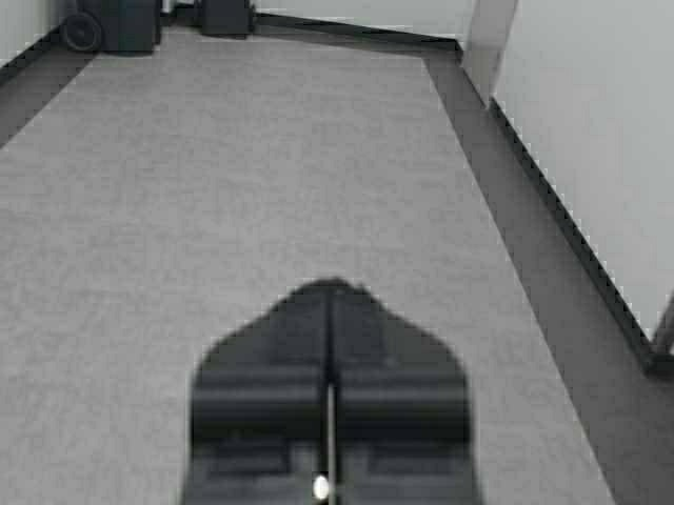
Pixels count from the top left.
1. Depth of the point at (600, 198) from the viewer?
2.39 meters
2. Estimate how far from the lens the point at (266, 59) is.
4.01 meters
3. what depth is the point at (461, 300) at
2.22 meters
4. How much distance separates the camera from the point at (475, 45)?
4.17 meters
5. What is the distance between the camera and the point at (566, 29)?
2.84 meters
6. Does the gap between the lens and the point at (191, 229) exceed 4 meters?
No
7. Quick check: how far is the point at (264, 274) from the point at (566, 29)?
1.64 meters
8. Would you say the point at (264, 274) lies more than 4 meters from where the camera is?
No
